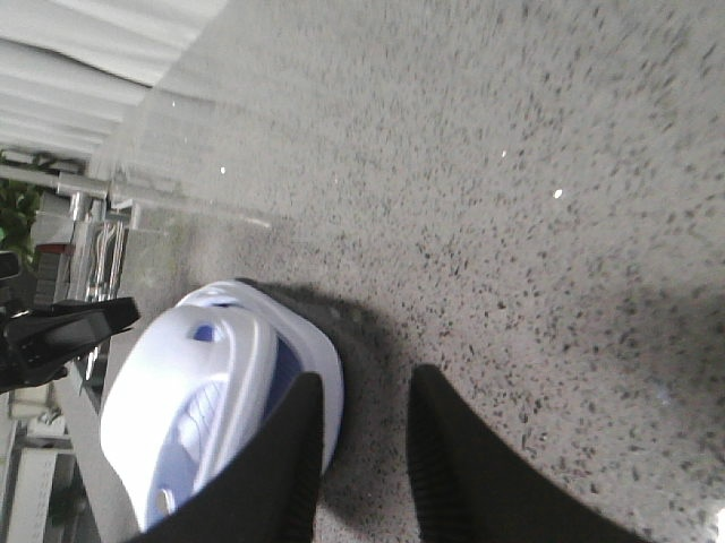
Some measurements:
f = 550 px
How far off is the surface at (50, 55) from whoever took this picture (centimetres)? Its depth is about 84.4 centimetres.
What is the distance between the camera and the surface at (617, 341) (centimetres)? Approximately 16.2 centimetres.
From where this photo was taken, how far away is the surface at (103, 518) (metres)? 0.698 metres from the camera.
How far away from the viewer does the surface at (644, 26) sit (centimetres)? 17.0 centimetres or so.
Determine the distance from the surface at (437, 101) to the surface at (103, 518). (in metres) roughly 0.696 metres
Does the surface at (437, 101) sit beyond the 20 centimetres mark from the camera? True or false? true
